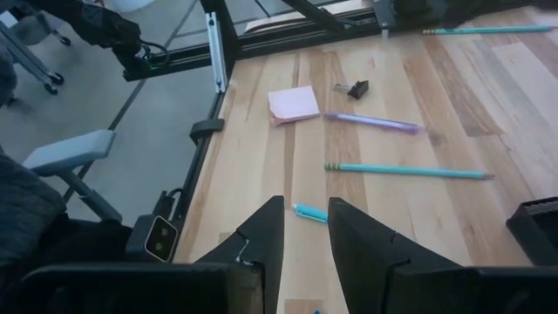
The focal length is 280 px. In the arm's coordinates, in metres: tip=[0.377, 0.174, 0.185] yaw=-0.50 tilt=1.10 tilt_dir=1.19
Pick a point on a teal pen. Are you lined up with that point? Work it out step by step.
Teal pen: pixel (343, 167)
Spot straight below the gripper: below the picture
Gap right in the picture ≈ 0.029 m
Gap up in the picture ≈ 0.173 m
Picture right, in the arm's axes = (cos(yaw), sin(yaw)) = (cos(-0.50), sin(-0.50)) = (0.878, -0.479)
Picture up, in the arm's axes = (-sin(yaw), cos(yaw)) = (0.479, 0.878)
Move = gap right * picture right + gap up * picture up = 0.029 * (0.878, -0.479) + 0.173 * (0.479, 0.878) = (0.108, 0.138) m
Target = tip + move = (0.377, 0.174) + (0.108, 0.138) = (0.485, 0.312) m
Distance to move = sqrt(0.108^2 + 0.138^2) = 0.175 m
Lined up (within 0.02 m)? 0.175 >= 0.02, so no
